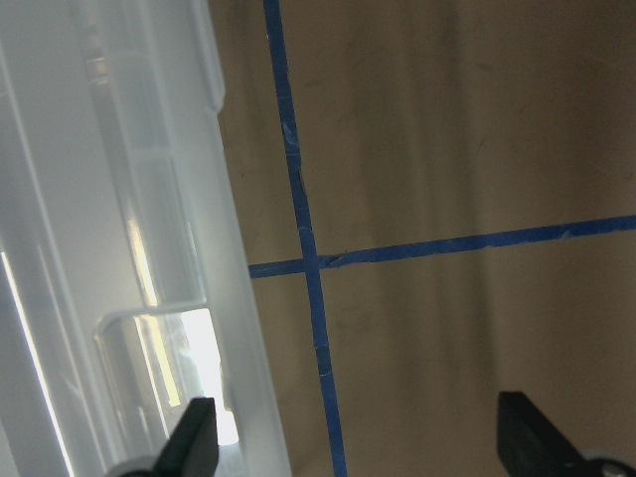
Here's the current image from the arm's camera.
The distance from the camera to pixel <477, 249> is 32 centimetres.
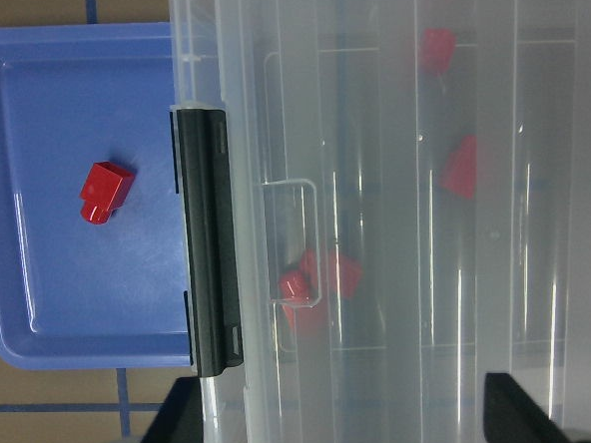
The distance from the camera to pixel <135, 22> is 45 centimetres.
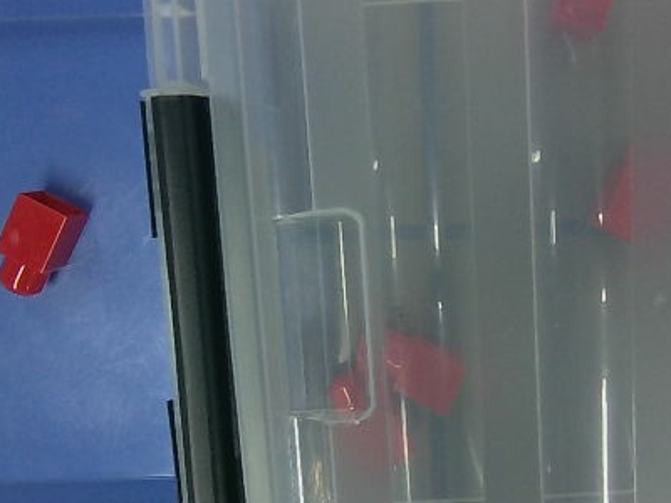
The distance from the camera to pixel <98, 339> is 48 centimetres.
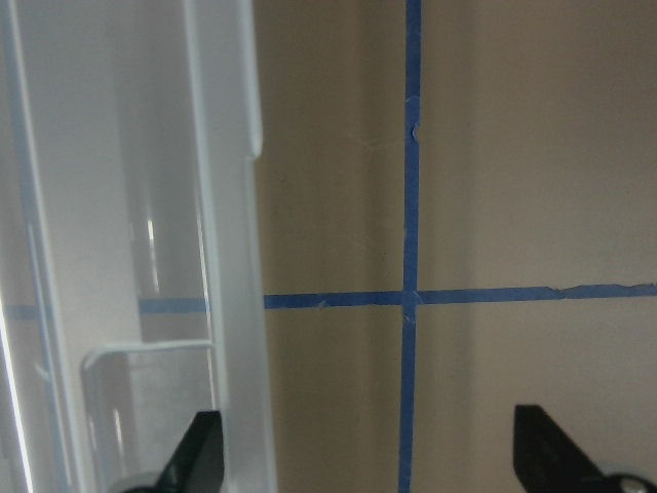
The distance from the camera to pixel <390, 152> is 32 centimetres.
